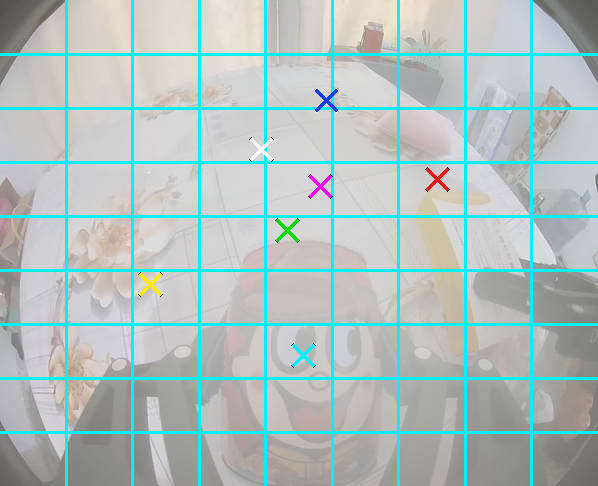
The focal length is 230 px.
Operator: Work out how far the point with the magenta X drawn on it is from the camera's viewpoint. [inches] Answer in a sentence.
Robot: Relative to the camera, the point with the magenta X drawn on it sits at a depth of 7.0 inches.
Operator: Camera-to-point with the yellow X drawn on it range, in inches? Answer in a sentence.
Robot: Along the camera's viewing axis, the point with the yellow X drawn on it is 5.2 inches out.
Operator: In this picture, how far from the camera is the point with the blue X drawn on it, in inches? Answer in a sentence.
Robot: The camera sees the point with the blue X drawn on it at a depth of 10.0 inches.
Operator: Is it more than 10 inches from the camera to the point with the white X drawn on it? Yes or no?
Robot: no
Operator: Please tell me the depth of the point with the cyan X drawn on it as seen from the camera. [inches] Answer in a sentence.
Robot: The point with the cyan X drawn on it has a depth from the camera of 2.4 inches.
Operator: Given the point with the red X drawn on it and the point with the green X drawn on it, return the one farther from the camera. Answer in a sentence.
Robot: Seen from the camera, of the point with the red X drawn on it and the point with the green X drawn on it the further one is the point with the red X drawn on it.
